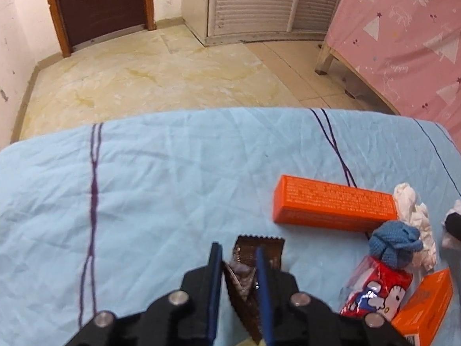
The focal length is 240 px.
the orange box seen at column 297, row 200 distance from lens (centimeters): 14.5
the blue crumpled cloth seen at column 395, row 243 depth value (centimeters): 12.4
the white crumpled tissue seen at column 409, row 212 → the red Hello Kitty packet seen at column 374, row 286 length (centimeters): 6.4
